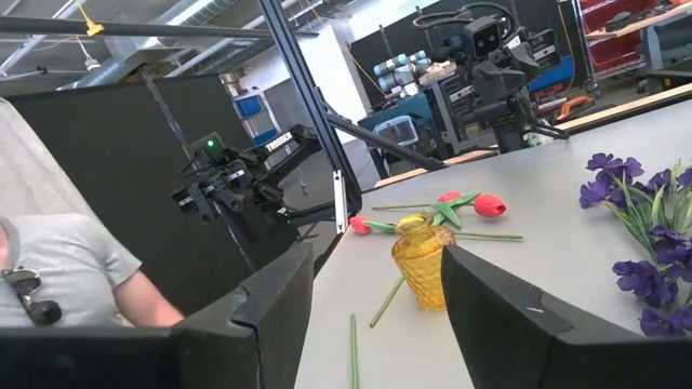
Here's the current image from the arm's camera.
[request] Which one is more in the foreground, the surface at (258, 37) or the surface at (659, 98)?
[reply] surface at (659, 98)
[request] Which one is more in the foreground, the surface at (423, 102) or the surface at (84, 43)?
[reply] surface at (423, 102)
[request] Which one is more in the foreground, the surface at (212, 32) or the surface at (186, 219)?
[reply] surface at (186, 219)
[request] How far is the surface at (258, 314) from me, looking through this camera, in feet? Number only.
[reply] 0.2
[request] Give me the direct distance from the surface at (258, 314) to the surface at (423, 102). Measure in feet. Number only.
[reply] 8.6
